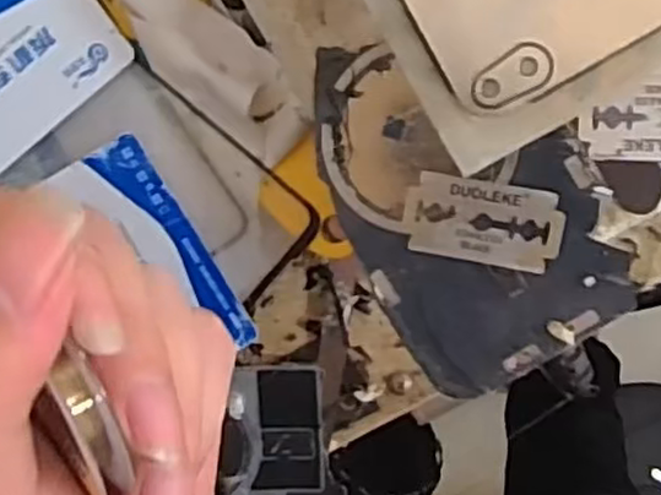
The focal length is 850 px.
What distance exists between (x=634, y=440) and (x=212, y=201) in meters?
1.214

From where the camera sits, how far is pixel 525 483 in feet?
3.063

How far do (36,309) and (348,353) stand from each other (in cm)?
18.8

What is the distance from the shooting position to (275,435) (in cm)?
32.5

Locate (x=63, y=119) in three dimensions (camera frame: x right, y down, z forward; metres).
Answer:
(-0.092, -0.044, 0.293)

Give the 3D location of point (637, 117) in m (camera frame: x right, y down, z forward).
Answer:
(0.081, -0.034, 0.222)

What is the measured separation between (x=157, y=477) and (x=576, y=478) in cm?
88.7

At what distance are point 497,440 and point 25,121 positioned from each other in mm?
874

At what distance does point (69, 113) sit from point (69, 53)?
2.0 centimetres

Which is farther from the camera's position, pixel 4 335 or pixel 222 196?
pixel 222 196

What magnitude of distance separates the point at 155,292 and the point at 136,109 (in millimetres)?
130

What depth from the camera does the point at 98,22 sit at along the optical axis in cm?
28.5

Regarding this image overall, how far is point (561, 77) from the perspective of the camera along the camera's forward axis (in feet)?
0.560

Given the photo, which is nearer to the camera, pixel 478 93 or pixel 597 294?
pixel 478 93

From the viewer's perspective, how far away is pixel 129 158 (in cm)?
29.2

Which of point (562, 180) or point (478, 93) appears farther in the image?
point (562, 180)

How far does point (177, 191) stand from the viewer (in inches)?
11.71

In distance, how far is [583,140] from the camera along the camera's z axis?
8.79 inches

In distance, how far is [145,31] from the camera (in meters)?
0.286

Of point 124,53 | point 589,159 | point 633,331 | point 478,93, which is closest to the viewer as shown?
point 478,93

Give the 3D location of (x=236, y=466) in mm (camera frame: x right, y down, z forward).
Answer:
(-36, 84, 326)

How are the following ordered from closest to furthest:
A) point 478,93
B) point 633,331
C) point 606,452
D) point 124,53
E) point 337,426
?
point 478,93 < point 124,53 < point 337,426 < point 606,452 < point 633,331

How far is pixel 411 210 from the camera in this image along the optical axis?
232 millimetres
